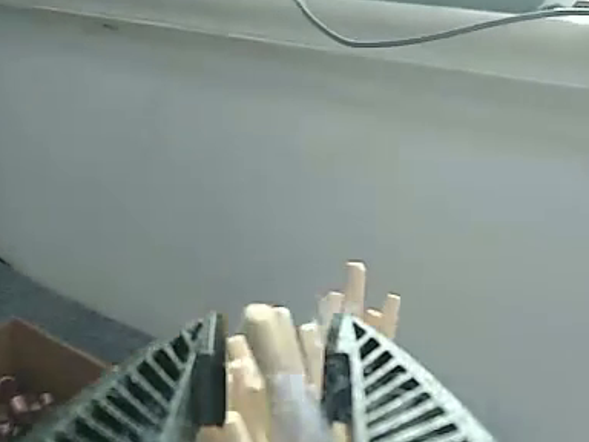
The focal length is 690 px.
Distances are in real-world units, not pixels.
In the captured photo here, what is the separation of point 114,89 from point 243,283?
0.173 metres

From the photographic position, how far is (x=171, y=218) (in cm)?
51.0

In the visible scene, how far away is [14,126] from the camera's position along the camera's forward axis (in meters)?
0.581

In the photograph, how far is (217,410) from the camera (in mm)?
119

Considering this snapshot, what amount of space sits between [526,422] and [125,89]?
34.7 cm

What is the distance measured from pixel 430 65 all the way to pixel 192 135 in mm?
197

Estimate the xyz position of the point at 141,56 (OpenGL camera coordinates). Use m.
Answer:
(-0.108, 0.117, -0.484)

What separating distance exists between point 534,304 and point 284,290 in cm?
16.3

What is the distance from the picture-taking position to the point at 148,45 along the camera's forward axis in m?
0.479

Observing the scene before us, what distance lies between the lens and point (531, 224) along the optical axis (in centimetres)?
36.9

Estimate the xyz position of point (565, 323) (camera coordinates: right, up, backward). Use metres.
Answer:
(0.143, -0.054, -0.372)

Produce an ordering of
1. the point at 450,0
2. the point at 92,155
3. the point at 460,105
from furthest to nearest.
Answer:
the point at 92,155 > the point at 460,105 > the point at 450,0

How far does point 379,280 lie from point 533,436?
0.398ft

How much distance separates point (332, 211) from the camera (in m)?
0.434

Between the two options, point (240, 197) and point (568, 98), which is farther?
point (240, 197)

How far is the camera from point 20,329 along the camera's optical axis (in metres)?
0.442

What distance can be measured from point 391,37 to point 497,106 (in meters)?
0.068

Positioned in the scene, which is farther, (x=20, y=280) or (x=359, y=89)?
(x=20, y=280)

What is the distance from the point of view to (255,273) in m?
0.480

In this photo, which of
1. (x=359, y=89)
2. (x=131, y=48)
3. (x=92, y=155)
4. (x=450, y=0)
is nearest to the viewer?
(x=450, y=0)

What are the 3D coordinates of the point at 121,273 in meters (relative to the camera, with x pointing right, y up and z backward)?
(-0.139, -0.043, -0.554)

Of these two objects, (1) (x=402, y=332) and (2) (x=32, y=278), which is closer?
(1) (x=402, y=332)

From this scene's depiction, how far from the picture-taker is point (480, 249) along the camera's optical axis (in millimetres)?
387
